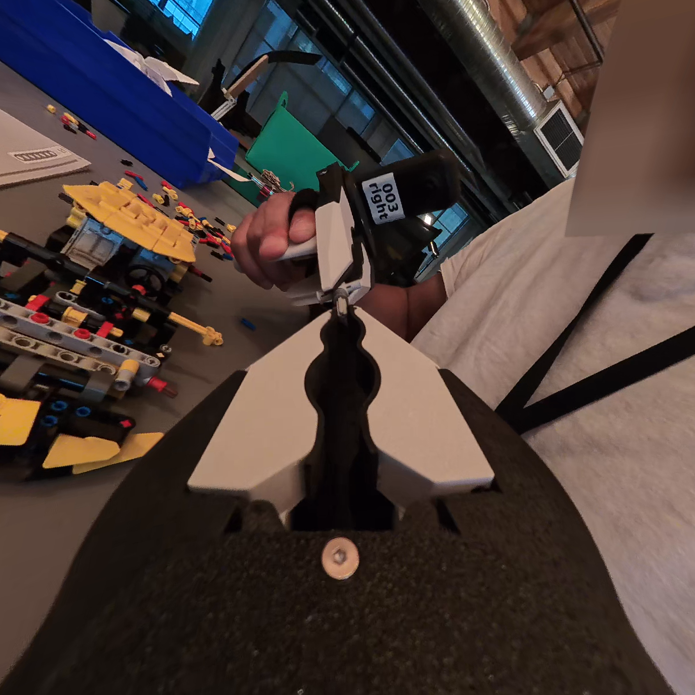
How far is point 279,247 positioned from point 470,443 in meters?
0.162

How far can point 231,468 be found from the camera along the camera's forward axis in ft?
0.223

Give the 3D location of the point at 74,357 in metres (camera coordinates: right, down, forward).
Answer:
(-0.129, 0.005, 0.149)

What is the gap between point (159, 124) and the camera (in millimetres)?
432

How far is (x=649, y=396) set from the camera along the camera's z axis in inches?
7.97

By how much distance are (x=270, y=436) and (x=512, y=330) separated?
0.293m

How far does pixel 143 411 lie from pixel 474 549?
181mm

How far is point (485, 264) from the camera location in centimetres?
38.4

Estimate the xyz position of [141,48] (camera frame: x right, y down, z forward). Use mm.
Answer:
(-3007, -4368, 4470)

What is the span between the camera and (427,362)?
9.9cm

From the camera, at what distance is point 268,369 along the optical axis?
0.312ft

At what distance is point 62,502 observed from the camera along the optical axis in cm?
12.4

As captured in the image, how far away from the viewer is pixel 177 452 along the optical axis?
71 millimetres

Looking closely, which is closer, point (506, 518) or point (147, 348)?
point (506, 518)

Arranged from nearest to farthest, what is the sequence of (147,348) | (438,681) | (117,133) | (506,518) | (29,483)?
(438,681) < (506,518) < (29,483) < (147,348) < (117,133)

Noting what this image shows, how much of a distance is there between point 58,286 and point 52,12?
440mm

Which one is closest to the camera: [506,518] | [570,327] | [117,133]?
[506,518]

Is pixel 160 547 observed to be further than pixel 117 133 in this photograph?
No

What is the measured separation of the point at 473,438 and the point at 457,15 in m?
4.144

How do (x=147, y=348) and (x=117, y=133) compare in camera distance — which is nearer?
(x=147, y=348)

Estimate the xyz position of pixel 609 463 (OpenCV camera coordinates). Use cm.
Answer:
(16.4, 7.2, 19.9)

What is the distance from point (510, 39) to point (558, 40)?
674 mm

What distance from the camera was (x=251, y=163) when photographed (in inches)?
51.98
